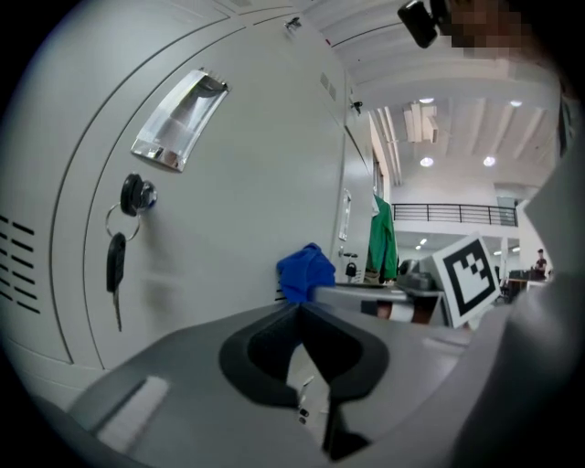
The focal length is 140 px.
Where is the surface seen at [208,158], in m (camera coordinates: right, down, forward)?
(-0.069, -0.062, 0.093)

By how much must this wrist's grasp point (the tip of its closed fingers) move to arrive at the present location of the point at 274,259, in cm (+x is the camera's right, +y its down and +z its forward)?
(-3.0, -2.6, 4.1)

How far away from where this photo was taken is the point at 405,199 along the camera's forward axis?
4866 mm

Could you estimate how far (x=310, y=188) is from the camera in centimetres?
19.2

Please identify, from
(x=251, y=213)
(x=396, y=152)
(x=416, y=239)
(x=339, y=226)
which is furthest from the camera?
(x=416, y=239)

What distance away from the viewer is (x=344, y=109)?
0.290m

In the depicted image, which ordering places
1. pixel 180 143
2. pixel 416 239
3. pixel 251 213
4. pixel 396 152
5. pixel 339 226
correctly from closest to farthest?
pixel 180 143, pixel 251 213, pixel 339 226, pixel 396 152, pixel 416 239

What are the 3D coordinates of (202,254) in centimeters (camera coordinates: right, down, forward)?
(-7.2, 1.6, 9.6)

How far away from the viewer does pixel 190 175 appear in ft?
0.279

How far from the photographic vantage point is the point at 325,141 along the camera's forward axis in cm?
21.9

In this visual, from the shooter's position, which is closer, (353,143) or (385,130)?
(353,143)

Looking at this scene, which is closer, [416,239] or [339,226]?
[339,226]

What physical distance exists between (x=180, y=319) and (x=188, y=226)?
0.247 ft

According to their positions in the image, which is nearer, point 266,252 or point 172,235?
point 172,235

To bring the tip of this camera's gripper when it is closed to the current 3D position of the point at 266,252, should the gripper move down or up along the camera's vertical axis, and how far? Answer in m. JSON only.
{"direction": "up", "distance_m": 0.034}

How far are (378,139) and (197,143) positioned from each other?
5028 millimetres

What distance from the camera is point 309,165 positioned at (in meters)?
0.188

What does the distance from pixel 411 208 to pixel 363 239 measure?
642.6cm

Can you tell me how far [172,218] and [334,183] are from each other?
24.5 cm

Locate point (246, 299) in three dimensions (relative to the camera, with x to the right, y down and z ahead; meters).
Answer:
(-0.048, 0.065, 0.126)

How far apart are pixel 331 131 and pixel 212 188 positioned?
0.849ft

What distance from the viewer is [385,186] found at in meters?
5.026

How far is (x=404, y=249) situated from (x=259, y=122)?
23.953ft

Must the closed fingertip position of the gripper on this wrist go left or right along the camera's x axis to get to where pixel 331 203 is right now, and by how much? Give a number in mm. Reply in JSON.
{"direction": "right", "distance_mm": 58}

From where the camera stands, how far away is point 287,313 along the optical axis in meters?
0.088

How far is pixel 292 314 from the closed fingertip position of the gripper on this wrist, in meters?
0.019

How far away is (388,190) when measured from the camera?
494.5cm
